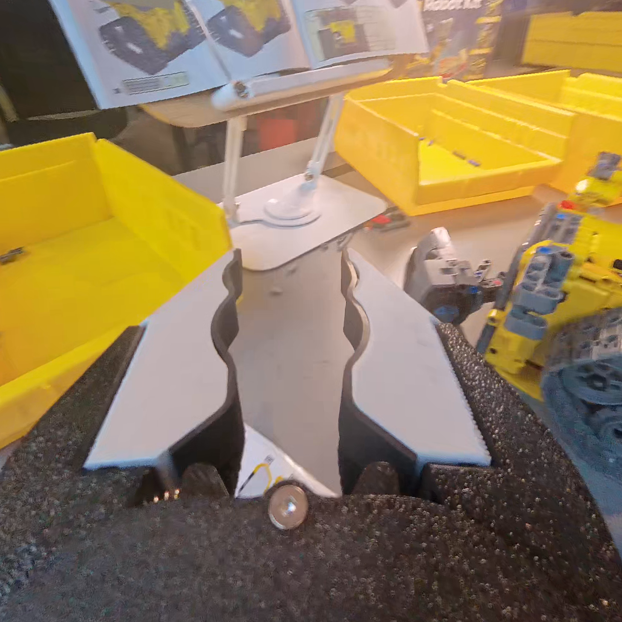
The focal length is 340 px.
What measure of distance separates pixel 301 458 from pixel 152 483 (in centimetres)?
17.0

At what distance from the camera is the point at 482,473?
0.064 meters

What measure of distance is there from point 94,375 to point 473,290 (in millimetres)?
203

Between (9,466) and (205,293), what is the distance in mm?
59

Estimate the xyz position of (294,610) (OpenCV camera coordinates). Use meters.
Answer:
(-0.002, 0.036, 0.045)

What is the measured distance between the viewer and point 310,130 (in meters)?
0.950

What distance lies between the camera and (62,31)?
4.376 feet

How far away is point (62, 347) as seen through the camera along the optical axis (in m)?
0.279

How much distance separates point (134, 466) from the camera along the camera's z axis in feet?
0.204

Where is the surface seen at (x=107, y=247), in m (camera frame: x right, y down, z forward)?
(-0.235, -0.075, 0.382)

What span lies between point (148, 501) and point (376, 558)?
37 millimetres

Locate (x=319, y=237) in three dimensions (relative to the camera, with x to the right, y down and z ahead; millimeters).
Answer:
(9, -89, 397)

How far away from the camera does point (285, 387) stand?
25.5cm

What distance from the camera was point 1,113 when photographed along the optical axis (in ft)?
5.256

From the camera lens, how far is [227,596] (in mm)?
45

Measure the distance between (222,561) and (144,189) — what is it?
13.79 inches

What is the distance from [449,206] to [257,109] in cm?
27.3

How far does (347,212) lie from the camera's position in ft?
1.443
